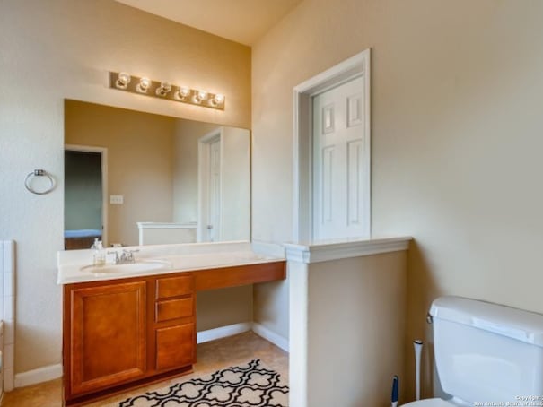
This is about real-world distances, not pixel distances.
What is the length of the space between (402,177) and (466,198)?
349 mm

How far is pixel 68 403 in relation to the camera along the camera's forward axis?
1.79m

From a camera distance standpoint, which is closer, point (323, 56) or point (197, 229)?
point (323, 56)

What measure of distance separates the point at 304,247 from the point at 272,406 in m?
1.15

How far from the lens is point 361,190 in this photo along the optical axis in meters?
2.09

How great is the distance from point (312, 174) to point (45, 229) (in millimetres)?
1923

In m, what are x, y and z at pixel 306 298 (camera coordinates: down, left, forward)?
(0.39, -0.14, 1.31)

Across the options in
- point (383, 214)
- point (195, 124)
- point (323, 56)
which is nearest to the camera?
point (383, 214)

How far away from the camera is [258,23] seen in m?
2.67

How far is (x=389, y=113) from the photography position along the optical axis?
5.98 ft

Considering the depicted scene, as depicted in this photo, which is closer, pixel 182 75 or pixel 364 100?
pixel 364 100

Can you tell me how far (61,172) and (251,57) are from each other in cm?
192

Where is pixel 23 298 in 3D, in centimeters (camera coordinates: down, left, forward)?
(61, 160, 203)

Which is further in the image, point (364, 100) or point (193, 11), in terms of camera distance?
point (193, 11)

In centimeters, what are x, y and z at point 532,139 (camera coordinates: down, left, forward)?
(-25, -103, 127)

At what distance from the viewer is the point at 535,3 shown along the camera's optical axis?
4.16 feet

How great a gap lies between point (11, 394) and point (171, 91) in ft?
7.60

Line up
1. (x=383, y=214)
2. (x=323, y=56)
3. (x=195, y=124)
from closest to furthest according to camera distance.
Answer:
(x=383, y=214) < (x=323, y=56) < (x=195, y=124)

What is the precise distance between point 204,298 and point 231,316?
34cm

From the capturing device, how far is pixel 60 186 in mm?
2150

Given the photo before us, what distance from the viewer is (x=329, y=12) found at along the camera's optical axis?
2.21 m

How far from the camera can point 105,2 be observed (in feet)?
7.59

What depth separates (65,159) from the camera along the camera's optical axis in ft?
7.14
